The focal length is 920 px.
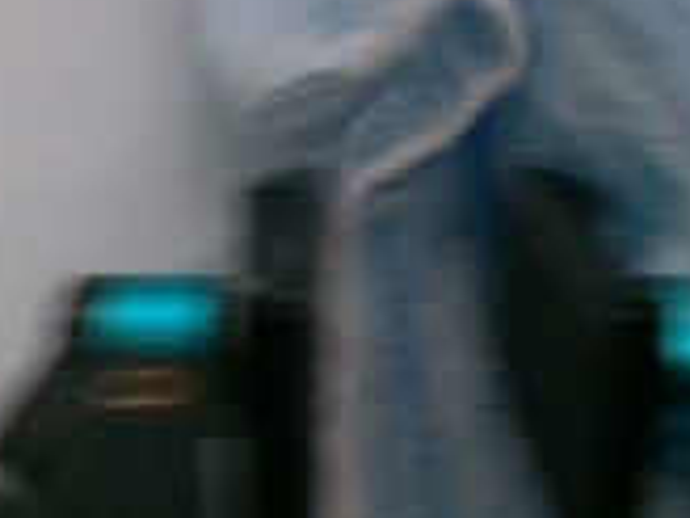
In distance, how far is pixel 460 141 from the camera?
0.344ft

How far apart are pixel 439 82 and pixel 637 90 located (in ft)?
0.072

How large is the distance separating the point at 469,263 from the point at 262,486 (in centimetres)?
3.4

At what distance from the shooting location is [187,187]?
0.122 meters

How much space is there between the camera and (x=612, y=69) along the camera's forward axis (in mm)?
103

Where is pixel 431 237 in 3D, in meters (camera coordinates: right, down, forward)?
(0.009, -0.002, 0.099)

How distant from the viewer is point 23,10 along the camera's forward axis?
0.449 ft

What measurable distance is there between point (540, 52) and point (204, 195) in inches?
1.84

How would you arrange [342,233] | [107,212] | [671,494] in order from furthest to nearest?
1. [107,212]
2. [342,233]
3. [671,494]

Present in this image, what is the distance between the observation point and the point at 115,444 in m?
0.061

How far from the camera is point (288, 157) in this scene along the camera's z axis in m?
0.106

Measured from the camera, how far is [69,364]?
0.233ft

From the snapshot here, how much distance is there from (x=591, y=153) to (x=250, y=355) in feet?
0.164

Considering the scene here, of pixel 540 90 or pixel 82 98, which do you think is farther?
pixel 82 98

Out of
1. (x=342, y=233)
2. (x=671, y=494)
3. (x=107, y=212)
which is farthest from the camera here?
(x=107, y=212)

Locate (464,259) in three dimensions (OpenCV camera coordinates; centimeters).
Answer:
(1.3, 0.0, 9.8)

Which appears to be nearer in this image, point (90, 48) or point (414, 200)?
point (414, 200)

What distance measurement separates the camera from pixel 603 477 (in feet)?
0.255

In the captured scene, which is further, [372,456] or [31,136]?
[31,136]

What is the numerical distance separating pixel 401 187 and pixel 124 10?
0.202 ft

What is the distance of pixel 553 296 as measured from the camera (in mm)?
82

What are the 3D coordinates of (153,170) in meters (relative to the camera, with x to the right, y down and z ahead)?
(-0.026, -0.012, 0.124)
